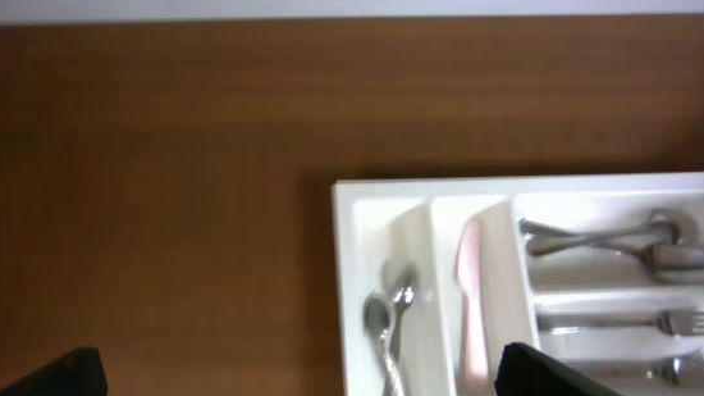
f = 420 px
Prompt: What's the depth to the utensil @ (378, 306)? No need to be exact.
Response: 430 mm.

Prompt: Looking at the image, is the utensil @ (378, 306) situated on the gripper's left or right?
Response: Right.

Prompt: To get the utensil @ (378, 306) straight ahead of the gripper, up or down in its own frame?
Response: Down.

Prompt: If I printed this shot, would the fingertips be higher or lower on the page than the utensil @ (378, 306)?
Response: Lower.

